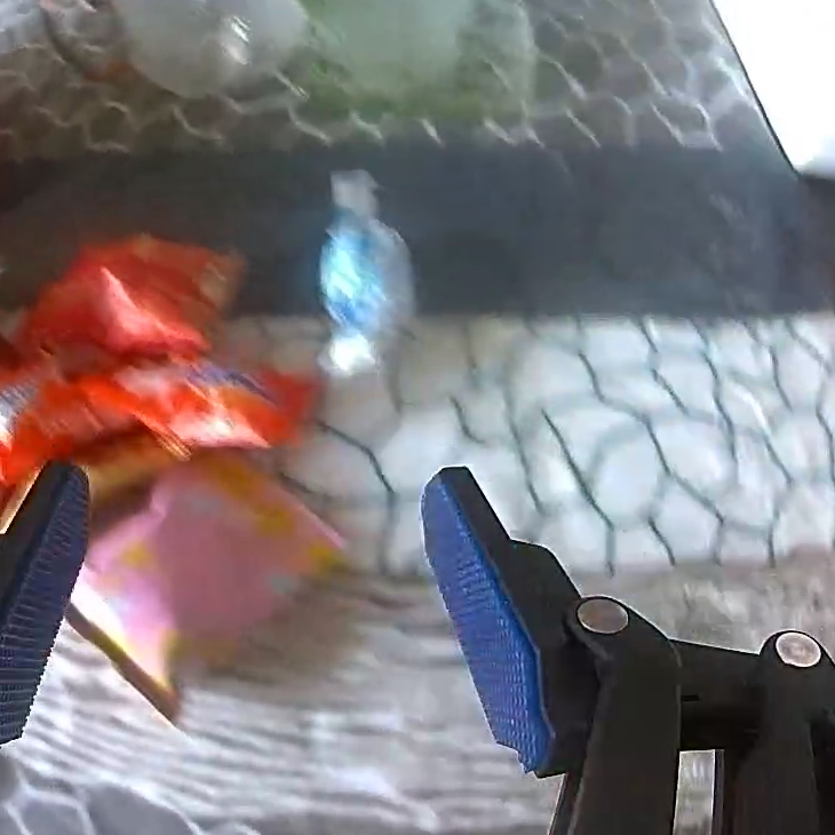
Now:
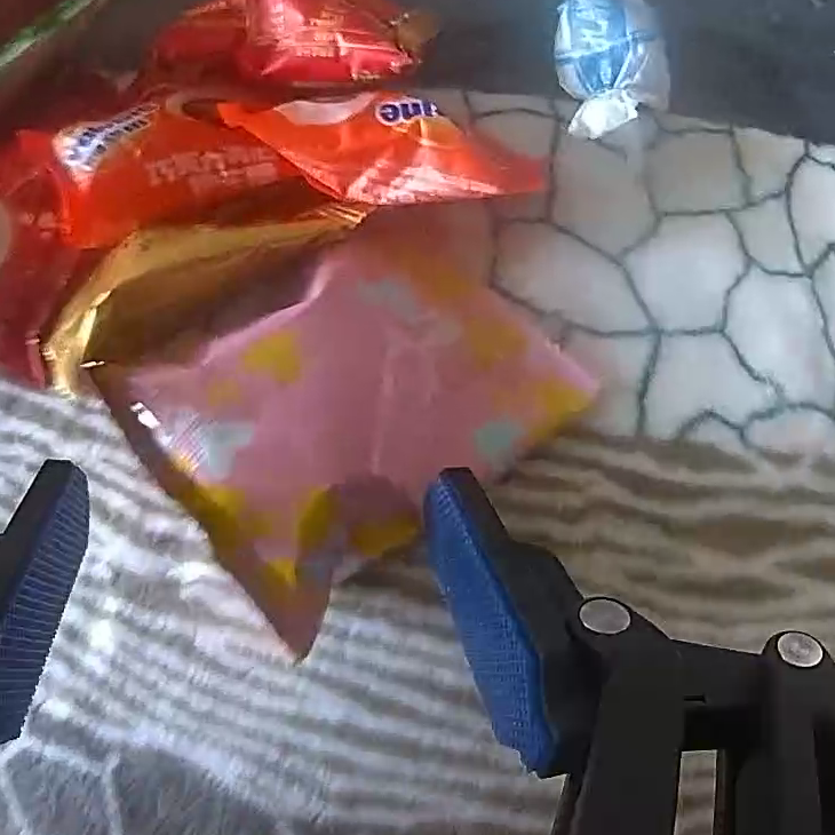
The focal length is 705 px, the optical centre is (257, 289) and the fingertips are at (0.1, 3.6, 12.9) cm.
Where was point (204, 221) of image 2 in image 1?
[85, 457]
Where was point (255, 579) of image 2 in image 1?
[142, 683]
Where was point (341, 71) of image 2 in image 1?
[163, 347]
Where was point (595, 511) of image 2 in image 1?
[353, 621]
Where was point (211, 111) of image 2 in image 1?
[79, 378]
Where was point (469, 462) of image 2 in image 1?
[264, 600]
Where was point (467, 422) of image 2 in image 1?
[262, 577]
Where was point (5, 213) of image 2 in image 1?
out of view
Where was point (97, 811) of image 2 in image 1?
[79, 827]
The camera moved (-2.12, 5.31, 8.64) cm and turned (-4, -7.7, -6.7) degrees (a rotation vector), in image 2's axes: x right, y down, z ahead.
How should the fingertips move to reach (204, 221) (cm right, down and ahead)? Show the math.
Match in image 1: (85, 457)
Lens distortion: small
With the camera's turn undone = (85, 457) rotated by (4, 7.7, 6.7) degrees = (169, 387)
Shift in y = 387 - 221 = 166 px
Pixels from centre = 387 - 289 = 98 px
Depth = (focal length * move down - pixels from centre * move ahead) / shift = (705 * 5.31 - 98 * 8.64) / 166 = (3743.55 - 846.72) / 166 = 2896.83 / 166 = 17.5 cm
Right of the camera = (x - centre x) * depth / focal length = (204 - 257) * 17.5 / 705 = -1.3 cm
Down from the camera = (y - centre y) * depth / focal length = (221 - 289) * 17.5 / 705 = -1.7 cm
Offset = (right, down, depth) - fingertips = (-1.3, -1.7, 17.5) - (0.1, 3.6, 12.9) = (-1.4, -5.3, 4.6) cm
Between the fingers? no
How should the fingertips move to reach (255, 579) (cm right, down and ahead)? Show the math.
Match in image 1: (142, 683)
Lens distortion: too large to triangulate
Estimated depth: about 11.7 cm
Right of the camera: about 0.0 cm
Down from the camera: about 5.1 cm
Offset = (right, down, depth) - fingertips = (0.0, 5.1, 11.7) - (0.1, 3.6, 12.9) = (-0.1, 1.5, -1.2) cm
Between the fingers? maybe
